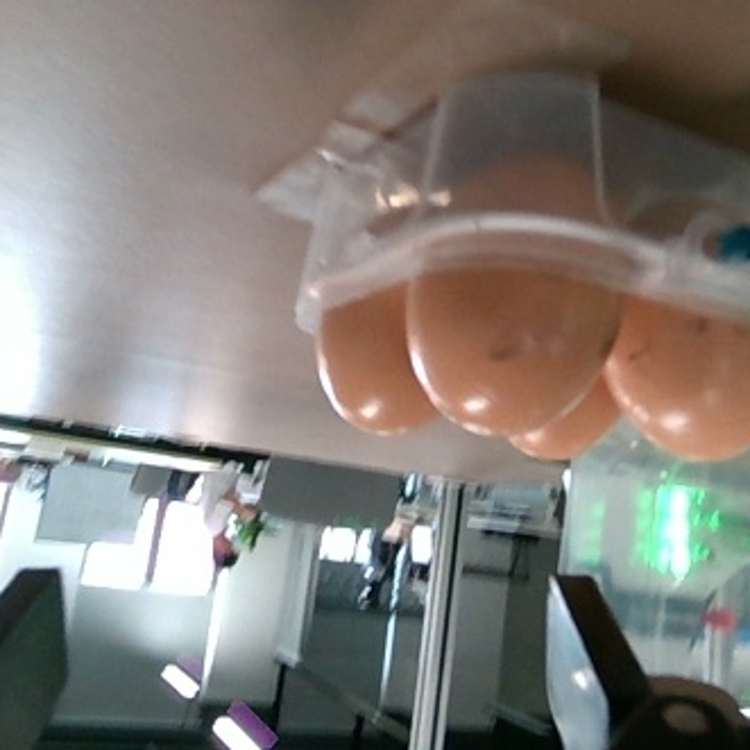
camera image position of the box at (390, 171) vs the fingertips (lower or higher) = higher
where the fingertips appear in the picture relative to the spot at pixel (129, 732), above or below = above
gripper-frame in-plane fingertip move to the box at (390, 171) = right 15 mm and up 79 mm
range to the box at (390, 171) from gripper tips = 88 mm
